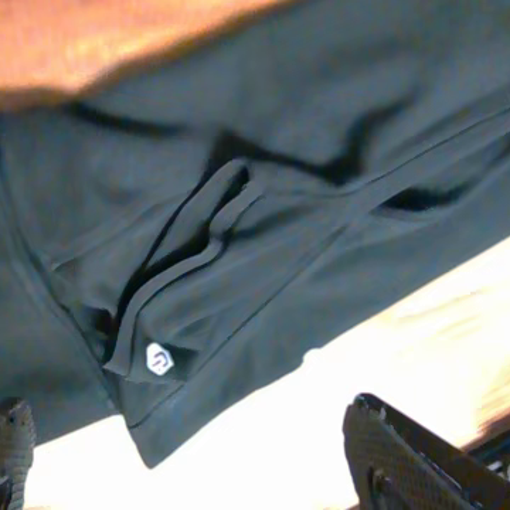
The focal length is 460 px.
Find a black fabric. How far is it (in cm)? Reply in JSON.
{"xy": [204, 213], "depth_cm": 26.4}
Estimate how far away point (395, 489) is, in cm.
7.9
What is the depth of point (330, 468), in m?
0.36
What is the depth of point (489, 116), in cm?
30.7
